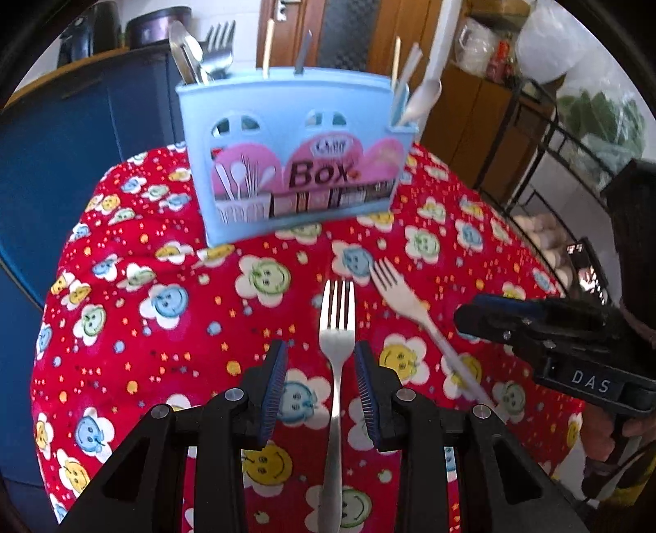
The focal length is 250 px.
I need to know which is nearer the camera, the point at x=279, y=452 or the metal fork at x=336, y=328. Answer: point at x=279, y=452
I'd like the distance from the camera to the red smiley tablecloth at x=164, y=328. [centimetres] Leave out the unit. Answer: 14.4
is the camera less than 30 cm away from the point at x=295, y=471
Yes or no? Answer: yes
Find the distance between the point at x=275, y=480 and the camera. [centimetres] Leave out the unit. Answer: 10.5
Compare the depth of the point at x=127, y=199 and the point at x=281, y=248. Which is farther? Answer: point at x=127, y=199
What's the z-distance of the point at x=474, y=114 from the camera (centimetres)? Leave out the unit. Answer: 70.5
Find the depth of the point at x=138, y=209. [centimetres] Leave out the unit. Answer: 23.0
